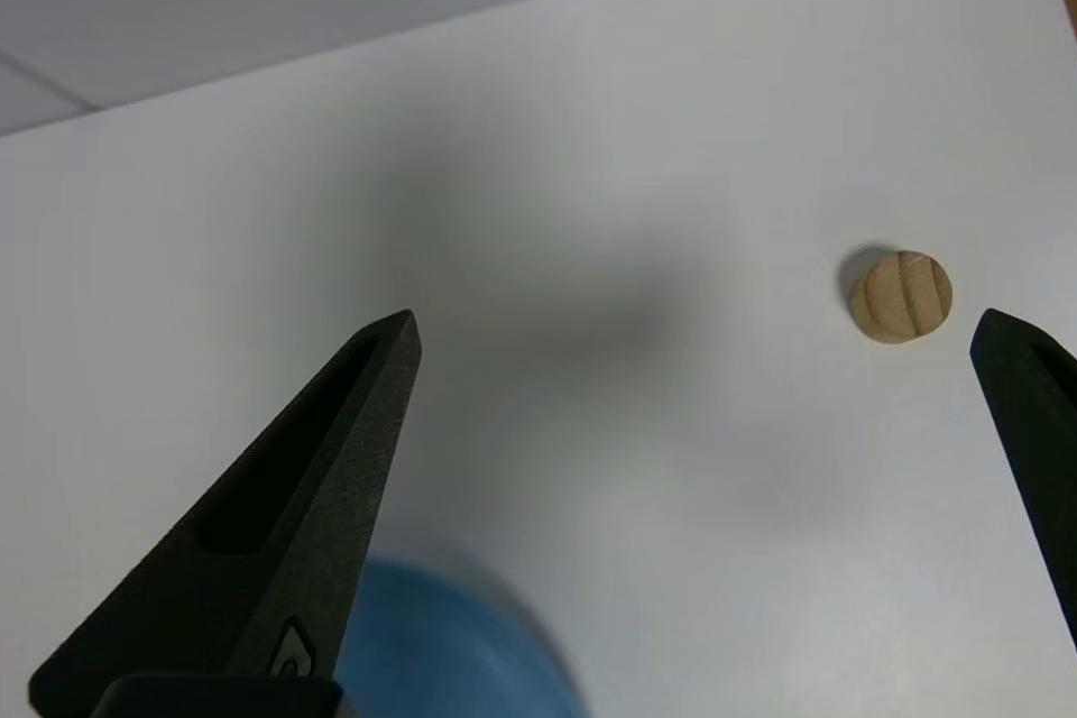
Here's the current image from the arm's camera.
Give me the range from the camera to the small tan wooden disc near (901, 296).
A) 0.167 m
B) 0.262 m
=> B)
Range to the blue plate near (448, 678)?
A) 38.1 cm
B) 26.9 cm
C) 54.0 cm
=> B)
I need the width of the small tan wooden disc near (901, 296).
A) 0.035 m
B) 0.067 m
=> A)
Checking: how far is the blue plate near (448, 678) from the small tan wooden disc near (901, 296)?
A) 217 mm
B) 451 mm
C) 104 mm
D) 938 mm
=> A)
